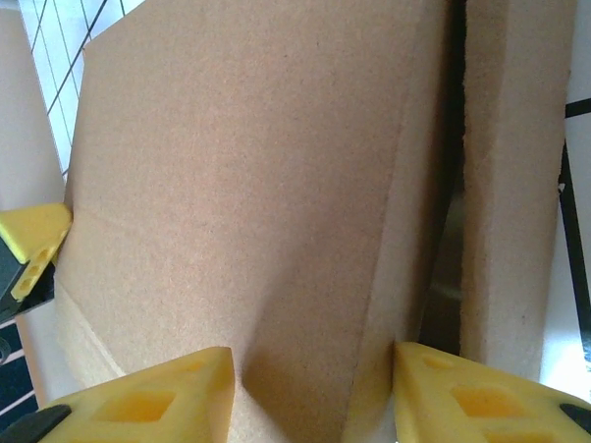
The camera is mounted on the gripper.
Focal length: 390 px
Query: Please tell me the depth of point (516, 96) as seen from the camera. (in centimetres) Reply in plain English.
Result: Maybe 8.5 centimetres.
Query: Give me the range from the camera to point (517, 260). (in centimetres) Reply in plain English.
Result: 9.7 centimetres from the camera.
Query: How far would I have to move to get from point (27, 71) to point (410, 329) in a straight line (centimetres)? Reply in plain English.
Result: Roughly 81.5 centimetres in a straight line.
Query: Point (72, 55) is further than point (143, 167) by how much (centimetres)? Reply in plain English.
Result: Looks like 29.7 centimetres.
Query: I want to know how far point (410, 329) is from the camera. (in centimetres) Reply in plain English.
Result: 8.9 centimetres from the camera.
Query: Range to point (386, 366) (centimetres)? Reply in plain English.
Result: Close to 8.3 centimetres.
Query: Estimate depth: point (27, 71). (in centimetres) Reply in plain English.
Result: Maybe 67.4 centimetres.
